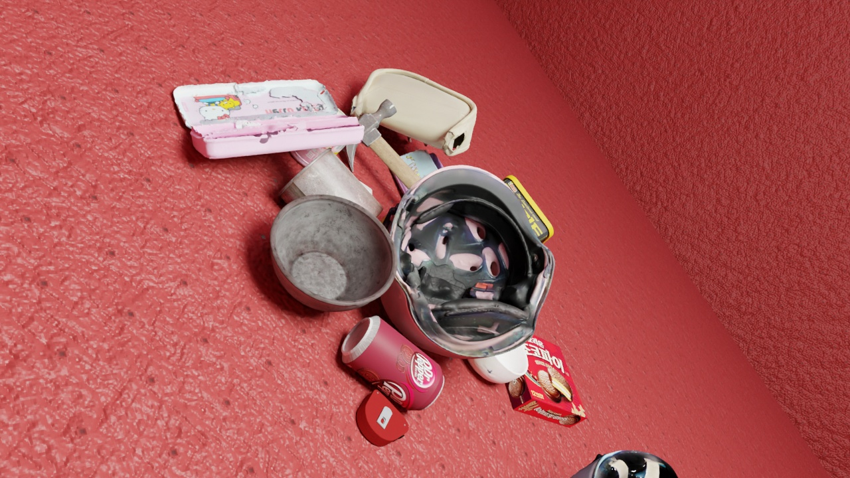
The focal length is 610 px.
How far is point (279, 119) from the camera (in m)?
0.727
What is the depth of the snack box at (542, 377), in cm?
96.9
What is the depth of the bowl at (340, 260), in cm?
69.0
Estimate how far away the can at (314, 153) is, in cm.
86.5
